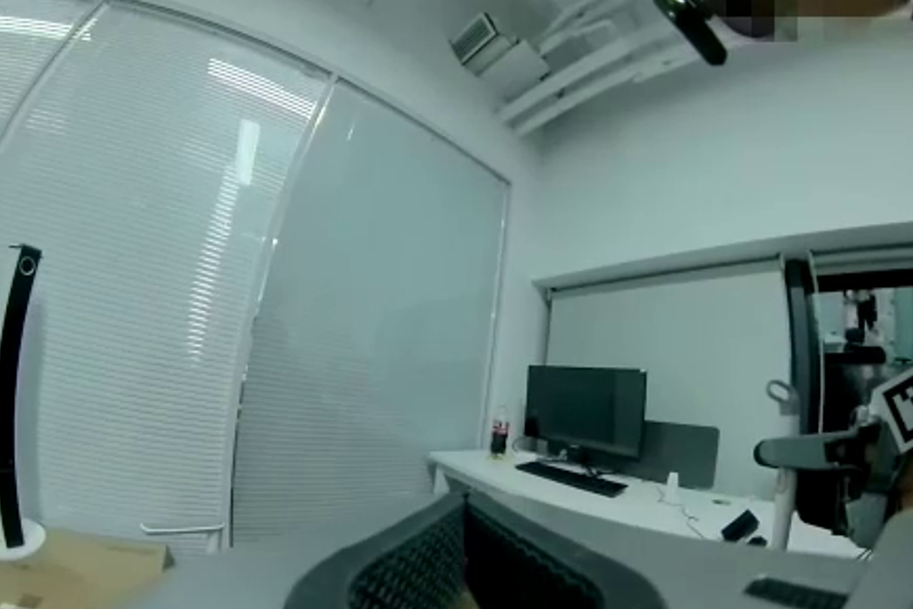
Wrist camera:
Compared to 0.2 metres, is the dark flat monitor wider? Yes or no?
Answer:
yes
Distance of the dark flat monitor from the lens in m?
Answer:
about 1.32 metres
